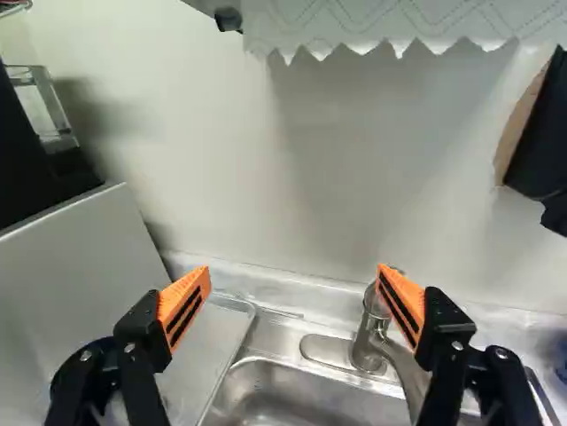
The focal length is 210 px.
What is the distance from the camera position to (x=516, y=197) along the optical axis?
1.003 feet

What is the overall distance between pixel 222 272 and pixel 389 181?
0.425m

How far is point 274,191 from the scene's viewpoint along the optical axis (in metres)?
0.406

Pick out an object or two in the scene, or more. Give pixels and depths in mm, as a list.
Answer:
- wall [205, 160]: 411 mm
- paper towel [399, 21]: 114 mm

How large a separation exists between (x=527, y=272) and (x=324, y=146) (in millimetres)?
416

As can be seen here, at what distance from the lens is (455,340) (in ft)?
0.346

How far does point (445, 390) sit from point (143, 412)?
0.120 metres

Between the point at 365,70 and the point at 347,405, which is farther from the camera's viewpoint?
the point at 347,405

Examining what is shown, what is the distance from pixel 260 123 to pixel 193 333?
18.47 inches

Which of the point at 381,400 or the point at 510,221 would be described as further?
the point at 381,400

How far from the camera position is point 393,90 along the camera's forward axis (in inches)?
11.04

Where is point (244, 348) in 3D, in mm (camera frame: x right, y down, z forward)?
(-99, 267, 448)

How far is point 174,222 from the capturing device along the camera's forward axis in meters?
0.525

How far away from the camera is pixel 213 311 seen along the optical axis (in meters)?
0.527

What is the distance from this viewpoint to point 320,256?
1.501 feet

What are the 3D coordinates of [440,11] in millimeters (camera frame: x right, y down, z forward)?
(81, -114, 110)

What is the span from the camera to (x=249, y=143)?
370 millimetres

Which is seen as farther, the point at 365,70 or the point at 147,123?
the point at 147,123
